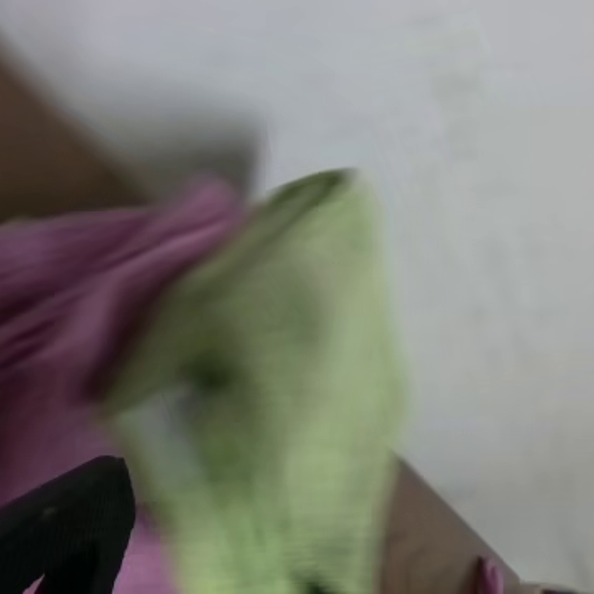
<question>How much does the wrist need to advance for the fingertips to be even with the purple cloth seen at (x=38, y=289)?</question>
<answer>About 3.0 in</answer>
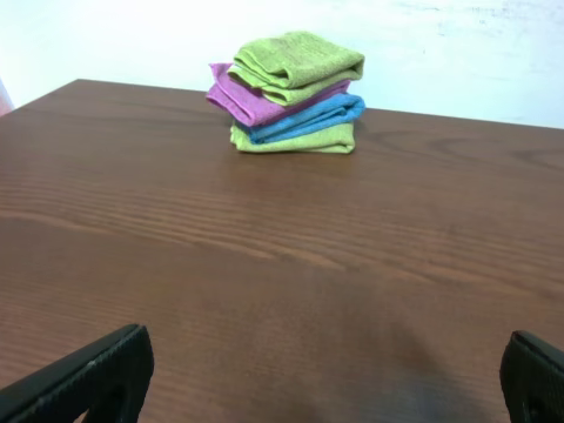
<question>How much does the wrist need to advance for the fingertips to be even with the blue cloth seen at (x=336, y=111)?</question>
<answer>About 16.4 in</answer>
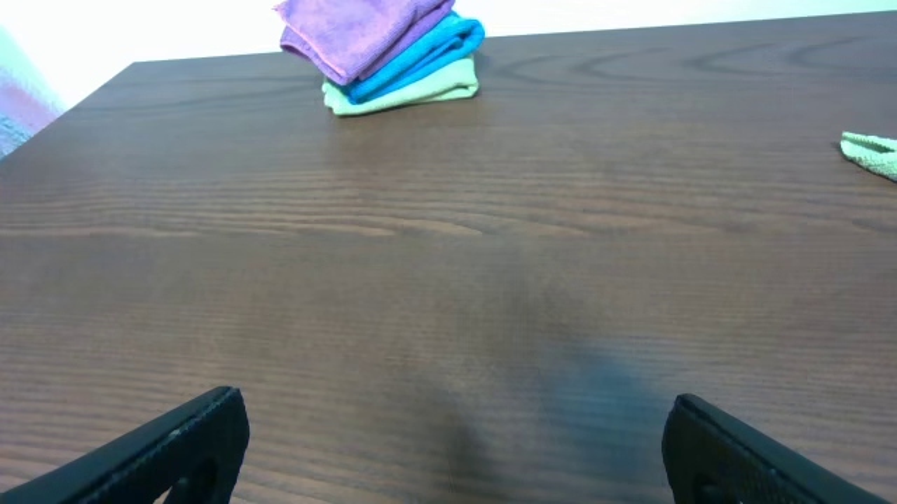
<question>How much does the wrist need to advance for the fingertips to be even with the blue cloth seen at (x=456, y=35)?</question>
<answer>About 16.5 in</answer>
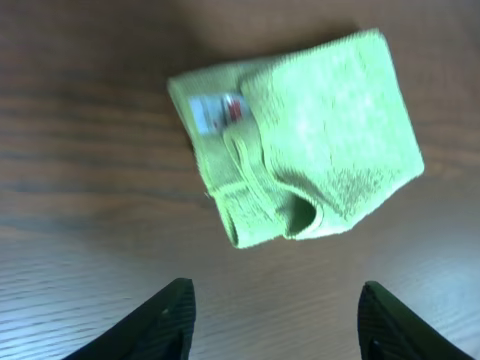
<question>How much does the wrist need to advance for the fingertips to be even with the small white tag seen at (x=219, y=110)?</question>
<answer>About 4.3 in</answer>
